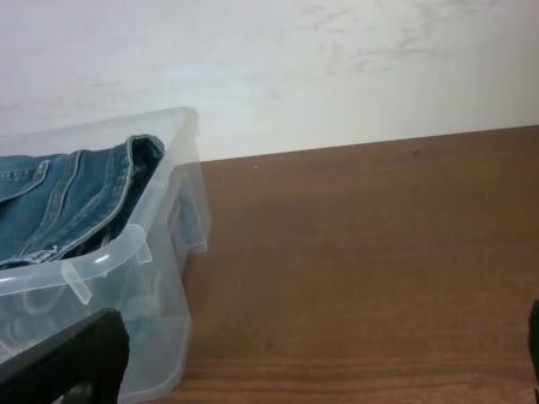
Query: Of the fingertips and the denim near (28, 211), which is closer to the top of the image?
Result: the denim near (28, 211)
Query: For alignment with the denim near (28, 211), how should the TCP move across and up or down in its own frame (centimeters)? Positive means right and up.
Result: [-24.0, -8.3]
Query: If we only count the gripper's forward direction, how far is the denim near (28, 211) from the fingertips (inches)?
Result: 8.4
